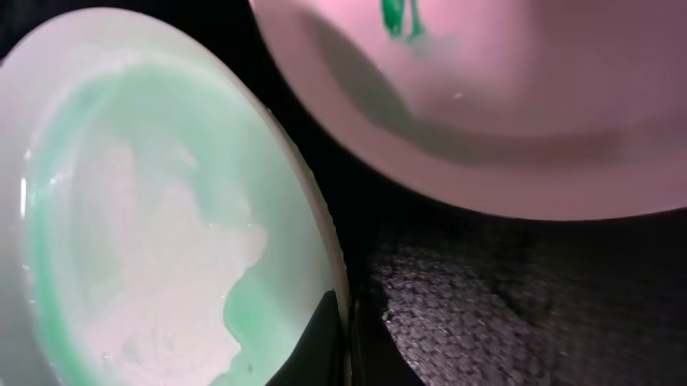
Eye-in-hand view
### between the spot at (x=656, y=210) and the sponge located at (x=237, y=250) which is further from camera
no sponge in view

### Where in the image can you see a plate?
(x=141, y=214)

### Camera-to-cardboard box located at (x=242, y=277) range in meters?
not in view

